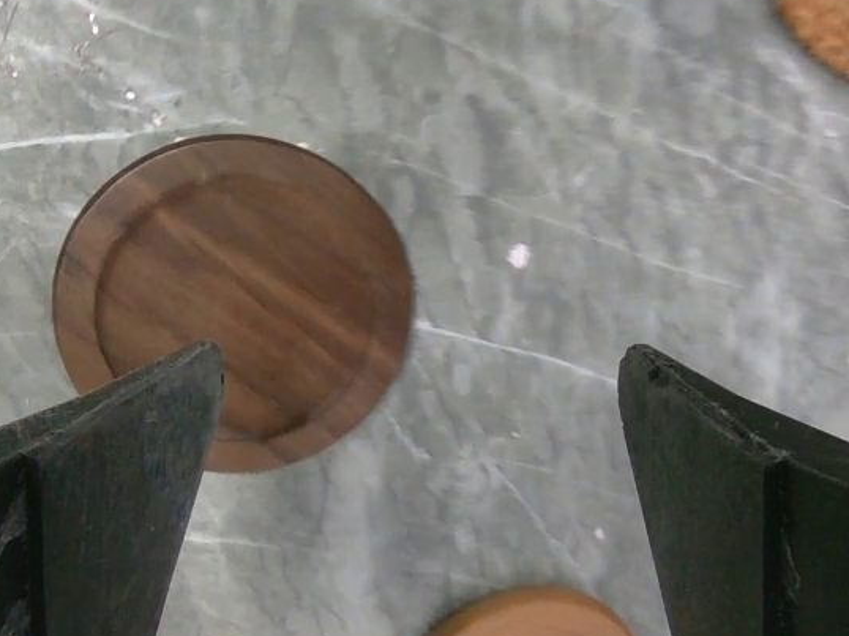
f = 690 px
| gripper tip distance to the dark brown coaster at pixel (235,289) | 5.9 centimetres |
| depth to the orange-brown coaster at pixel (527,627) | 21.8 centimetres |
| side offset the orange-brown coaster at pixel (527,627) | Right 3.2 centimetres |
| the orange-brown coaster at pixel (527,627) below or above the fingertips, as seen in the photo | Below |
